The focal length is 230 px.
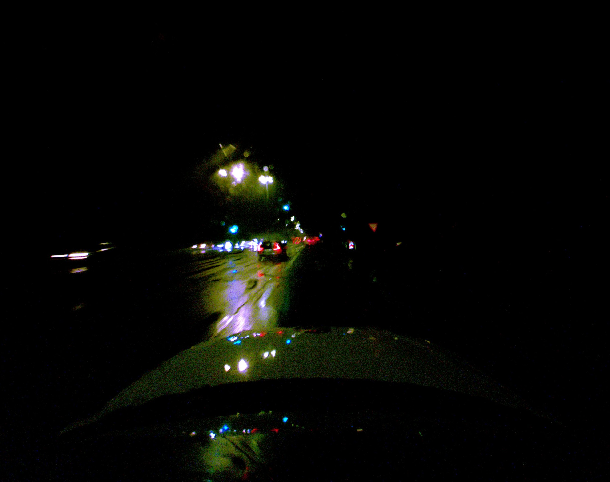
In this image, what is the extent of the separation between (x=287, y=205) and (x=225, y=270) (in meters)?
16.3

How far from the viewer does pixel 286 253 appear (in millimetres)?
18410

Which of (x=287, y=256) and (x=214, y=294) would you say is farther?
(x=287, y=256)

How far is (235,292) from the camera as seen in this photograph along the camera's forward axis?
640 cm

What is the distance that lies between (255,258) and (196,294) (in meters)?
9.31

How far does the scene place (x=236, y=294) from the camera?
20.3ft

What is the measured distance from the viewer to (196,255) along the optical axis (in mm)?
18353

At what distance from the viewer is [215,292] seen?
21.3ft

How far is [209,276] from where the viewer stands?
914 cm

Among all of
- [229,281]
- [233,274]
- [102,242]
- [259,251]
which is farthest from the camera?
[102,242]

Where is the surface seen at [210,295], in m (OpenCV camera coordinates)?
(-2.65, 1.47, 6.10)

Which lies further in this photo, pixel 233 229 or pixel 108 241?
pixel 108 241

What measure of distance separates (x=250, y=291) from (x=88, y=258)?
15.4 m

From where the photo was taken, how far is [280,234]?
894 cm

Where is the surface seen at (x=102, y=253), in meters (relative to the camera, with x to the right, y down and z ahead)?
(-14.59, 0.95, 16.10)

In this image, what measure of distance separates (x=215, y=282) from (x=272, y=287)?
2.35m

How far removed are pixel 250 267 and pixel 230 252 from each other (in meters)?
12.1

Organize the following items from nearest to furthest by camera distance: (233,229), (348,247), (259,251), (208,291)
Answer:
(208,291), (259,251), (348,247), (233,229)

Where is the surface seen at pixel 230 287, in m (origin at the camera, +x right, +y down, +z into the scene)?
(-2.41, 1.45, 6.99)

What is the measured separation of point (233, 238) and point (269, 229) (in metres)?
23.5

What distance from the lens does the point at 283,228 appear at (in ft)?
29.7

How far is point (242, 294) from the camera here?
6.17m

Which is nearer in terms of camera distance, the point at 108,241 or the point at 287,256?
the point at 287,256
